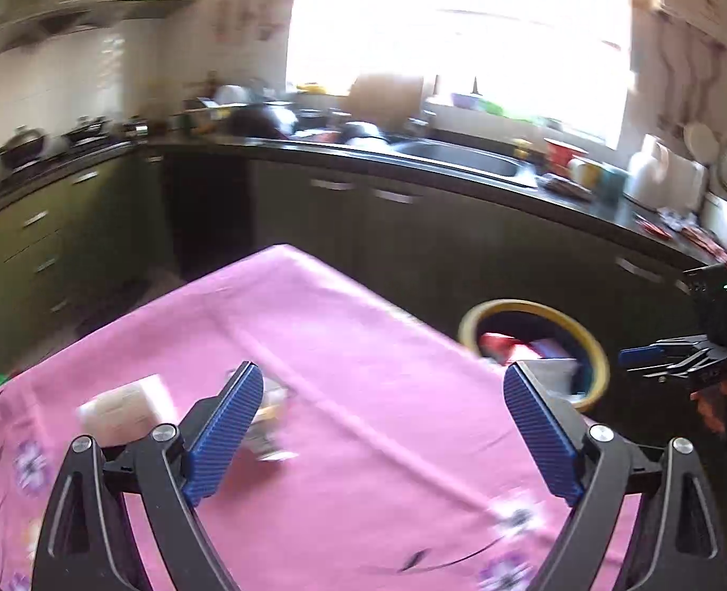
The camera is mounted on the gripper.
Prompt: Between point (341, 295) and point (347, 103), what's closest to the camera? Answer in a sentence.
Response: I'd say point (341, 295).

Prompt: Is it the case that point (590, 200) is closer to the camera than point (432, 318)?
Response: yes

Prompt: Can you tell if point (283, 97) is more than 80 centimeters away from the camera?
Response: yes

Prompt: What distance separates point (432, 318) from point (283, 97)? Tell me briefly.
Response: Approximately 117.6 centimeters.

Prompt: Where along the depth axis is point (398, 96), counting from the camera? Tell me briefly.
Response: 101.4 centimeters, roughly.

